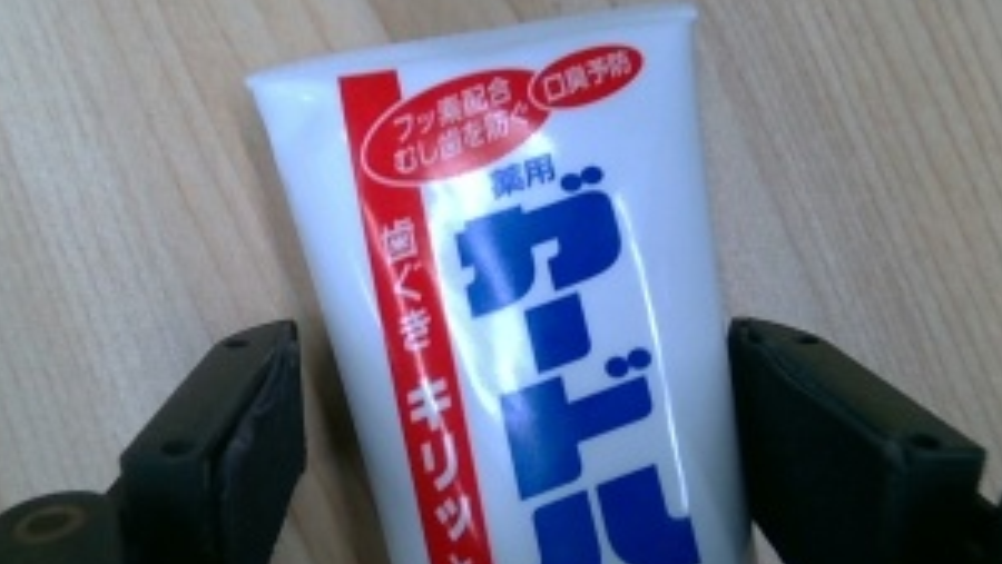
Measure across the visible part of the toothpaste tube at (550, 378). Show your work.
Real size ~ 4.2 cm
Opposite edges: (353, 402), (725, 358)
Apparent size = sqrt((725 - 353)**2 + (402 - 358)**2) = 375 px
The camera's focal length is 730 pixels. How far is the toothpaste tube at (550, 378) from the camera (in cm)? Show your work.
Depth = focal length * real size / apparent size = 730 * 4.2 / 375 = 8.2 cm
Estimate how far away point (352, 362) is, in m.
0.083
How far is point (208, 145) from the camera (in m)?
0.106
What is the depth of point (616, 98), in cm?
9.2
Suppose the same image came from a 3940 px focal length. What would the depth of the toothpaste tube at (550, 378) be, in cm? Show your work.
Depth = focal length * real size / apparent size = 3940 * 4.2 / 375 = 44.1 cm
